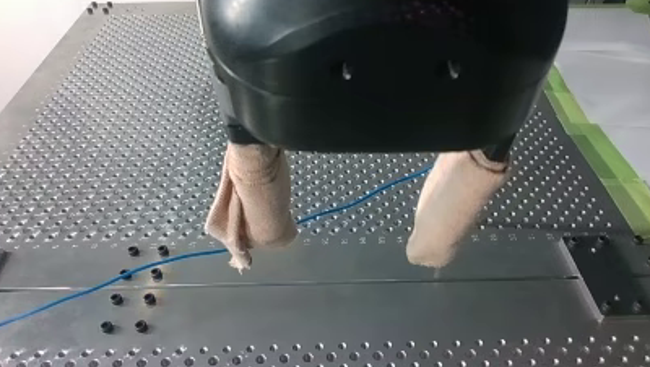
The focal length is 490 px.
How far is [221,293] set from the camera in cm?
46.9

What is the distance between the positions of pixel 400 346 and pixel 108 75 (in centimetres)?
62.6

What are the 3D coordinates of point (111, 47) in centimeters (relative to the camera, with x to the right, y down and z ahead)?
(-36.5, -23.2, 85.8)

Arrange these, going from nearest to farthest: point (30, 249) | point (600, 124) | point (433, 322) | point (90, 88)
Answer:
point (433, 322)
point (30, 249)
point (600, 124)
point (90, 88)

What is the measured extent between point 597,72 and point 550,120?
198 mm

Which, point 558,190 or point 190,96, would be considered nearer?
point 558,190

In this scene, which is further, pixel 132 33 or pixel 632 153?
pixel 132 33

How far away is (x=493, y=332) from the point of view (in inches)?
17.20

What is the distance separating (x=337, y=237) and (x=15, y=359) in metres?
0.309

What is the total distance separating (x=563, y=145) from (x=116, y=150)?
0.579 m

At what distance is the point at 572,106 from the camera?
72.0cm

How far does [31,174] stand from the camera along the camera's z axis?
23.72 inches

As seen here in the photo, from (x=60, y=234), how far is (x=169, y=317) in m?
0.174

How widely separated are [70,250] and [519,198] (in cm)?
49.2

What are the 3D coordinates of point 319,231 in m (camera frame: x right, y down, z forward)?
(-0.006, 0.052, 0.530)

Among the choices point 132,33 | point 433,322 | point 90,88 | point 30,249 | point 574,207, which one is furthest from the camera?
point 132,33

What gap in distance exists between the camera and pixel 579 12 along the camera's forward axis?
3.250ft

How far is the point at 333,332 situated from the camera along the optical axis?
0.436m

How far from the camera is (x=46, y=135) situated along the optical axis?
2.176ft

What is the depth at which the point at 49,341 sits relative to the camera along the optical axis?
429 mm

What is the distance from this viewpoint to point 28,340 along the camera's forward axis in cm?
43.0

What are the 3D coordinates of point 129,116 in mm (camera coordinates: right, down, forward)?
(-274, -94, 700)

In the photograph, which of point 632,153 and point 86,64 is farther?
point 86,64
